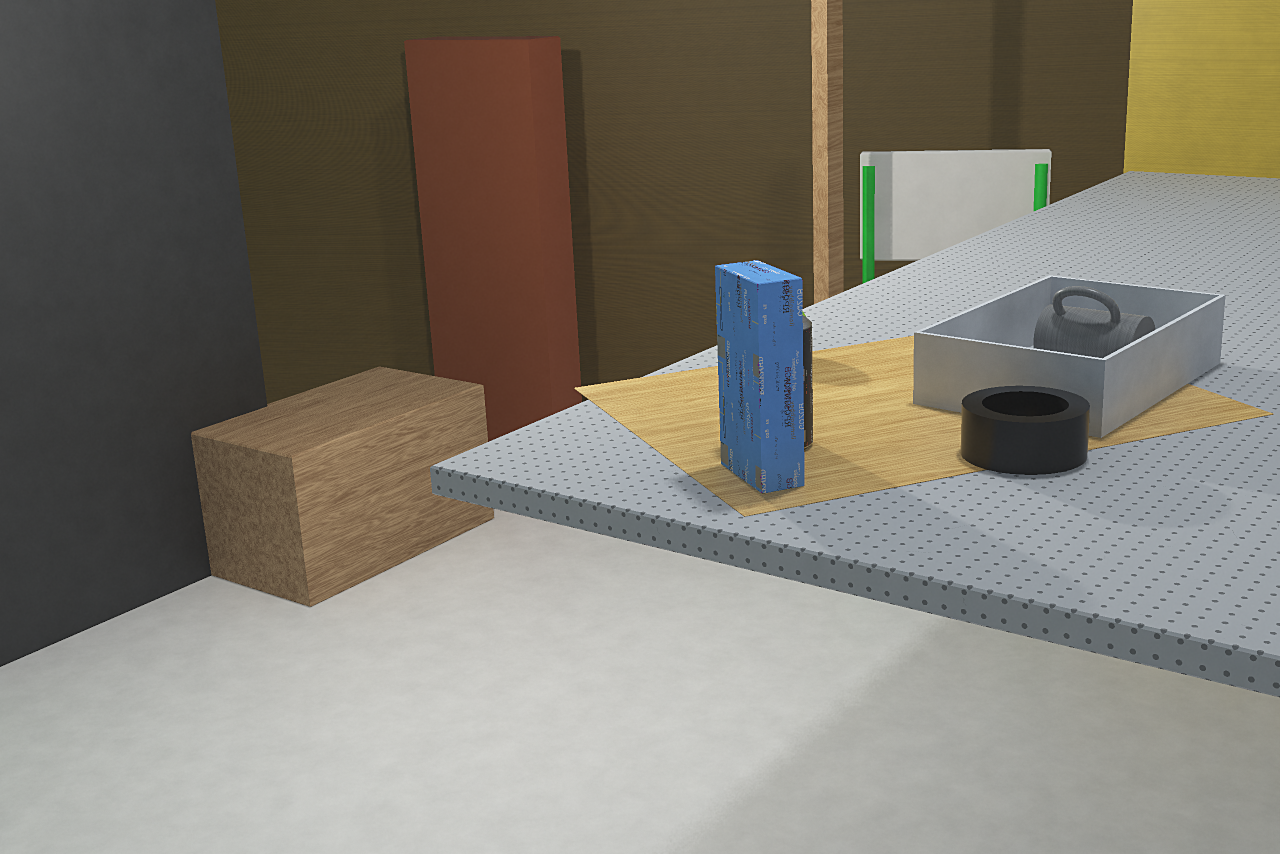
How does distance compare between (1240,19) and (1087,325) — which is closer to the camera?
(1087,325)

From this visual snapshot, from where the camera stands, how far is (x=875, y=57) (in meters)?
3.841

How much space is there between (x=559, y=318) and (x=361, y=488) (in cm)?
77.7

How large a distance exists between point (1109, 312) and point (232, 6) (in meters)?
3.295

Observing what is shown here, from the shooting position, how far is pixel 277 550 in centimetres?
318.8

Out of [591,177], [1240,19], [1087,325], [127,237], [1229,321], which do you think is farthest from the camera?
[591,177]

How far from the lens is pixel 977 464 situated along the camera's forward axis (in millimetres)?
1317

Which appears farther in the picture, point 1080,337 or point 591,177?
point 591,177

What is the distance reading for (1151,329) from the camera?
1.541 meters

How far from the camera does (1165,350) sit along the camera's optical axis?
4.799 ft

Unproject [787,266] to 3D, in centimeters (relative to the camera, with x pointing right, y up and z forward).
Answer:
(40.6, 44.1, 406.6)

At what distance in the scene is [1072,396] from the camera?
1.343 metres

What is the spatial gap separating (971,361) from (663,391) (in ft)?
1.084

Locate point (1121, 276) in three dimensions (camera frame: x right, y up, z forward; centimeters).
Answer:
(65.3, 20.4, 200.5)

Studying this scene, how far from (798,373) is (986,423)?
0.179 meters

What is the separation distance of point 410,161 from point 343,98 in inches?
10.18

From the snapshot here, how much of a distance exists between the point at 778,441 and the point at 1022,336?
509 millimetres

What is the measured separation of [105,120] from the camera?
2.977 metres

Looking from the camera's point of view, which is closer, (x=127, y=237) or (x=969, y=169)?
(x=127, y=237)

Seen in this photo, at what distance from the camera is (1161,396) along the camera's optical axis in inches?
58.09

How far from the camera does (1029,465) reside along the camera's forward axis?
128.9 centimetres

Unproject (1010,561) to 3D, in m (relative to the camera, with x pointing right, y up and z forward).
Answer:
(0.280, -0.102, 1.119)

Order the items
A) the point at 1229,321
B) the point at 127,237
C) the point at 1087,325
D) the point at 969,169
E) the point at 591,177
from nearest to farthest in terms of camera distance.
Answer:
the point at 1087,325 → the point at 1229,321 → the point at 127,237 → the point at 969,169 → the point at 591,177
